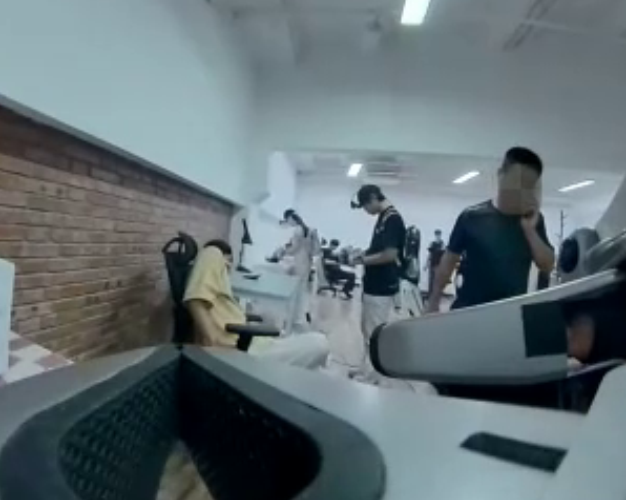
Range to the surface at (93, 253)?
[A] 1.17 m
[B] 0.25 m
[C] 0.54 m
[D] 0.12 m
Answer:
A
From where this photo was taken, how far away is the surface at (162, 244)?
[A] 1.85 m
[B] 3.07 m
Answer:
A
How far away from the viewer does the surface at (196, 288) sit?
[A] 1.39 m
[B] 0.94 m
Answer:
A
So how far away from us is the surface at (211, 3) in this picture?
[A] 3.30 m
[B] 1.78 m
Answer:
B
